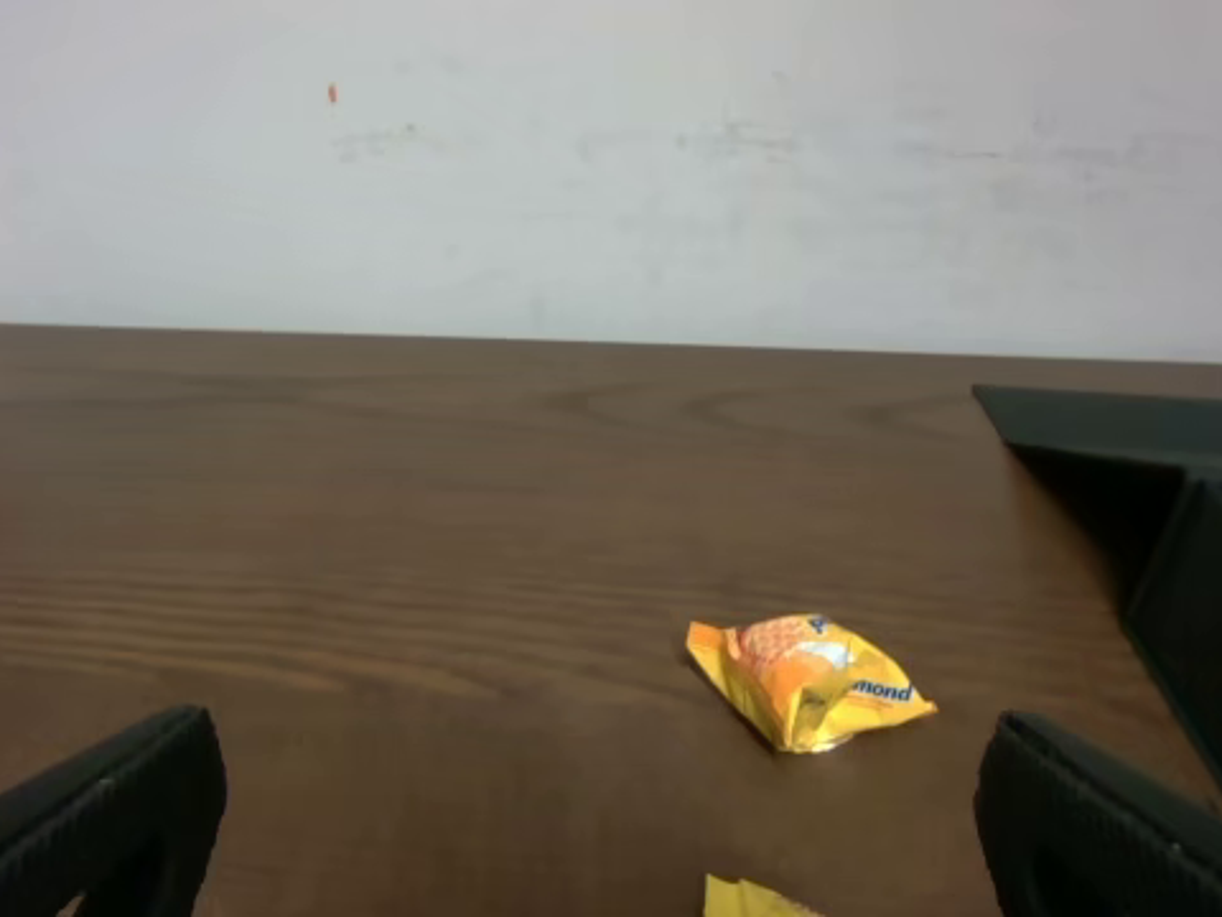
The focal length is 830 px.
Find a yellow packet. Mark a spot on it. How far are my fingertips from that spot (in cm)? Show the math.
Where the fingertips would meet: at (586, 753), depth ~ 9.5 cm
Yellow packet: at (810, 683), depth ~ 28.5 cm
Ahead = object depth - fingertip depth = 28.5 - 9.5 = 19.0 cm
Right of the fingertips ~ 7.5 cm
Down from the fingertips ~ 4.3 cm
Total distance = sqrt(ahead**2 + right**2 + down**2) = sqrt(19.0**2 + 7.5**2 + 4.3**2) = 20.9 cm
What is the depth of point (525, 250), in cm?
59.2
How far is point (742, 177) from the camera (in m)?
0.560
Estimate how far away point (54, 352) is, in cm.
59.3
